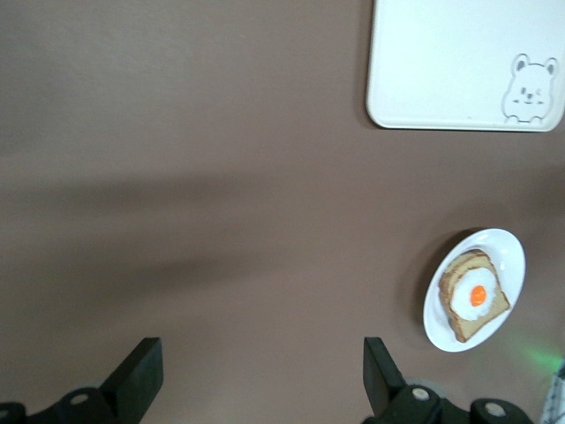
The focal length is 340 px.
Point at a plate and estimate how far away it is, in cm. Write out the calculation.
Pixel: (499, 243)
Opposite edges: (436, 346), (511, 234)
Span in the image = sqrt((511 - 436)^2 + (346 - 234)^2) = 135 px
Real span: about 22.0 cm
Depth = focal length * real span / span in the image = 340 * 22.0 / 135 = 55.4 cm
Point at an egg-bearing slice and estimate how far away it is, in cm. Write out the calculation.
Pixel: (473, 293)
Opposite edges: (465, 319), (483, 267)
Span in the image = sqrt((483 - 465)^2 + (319 - 267)^2) = 55 px
Real span: about 9.1 cm
Depth = focal length * real span / span in the image = 340 * 9.1 / 55 = 56.3 cm
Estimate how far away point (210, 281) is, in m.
0.41
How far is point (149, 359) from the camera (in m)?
0.14
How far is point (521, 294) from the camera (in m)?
0.67
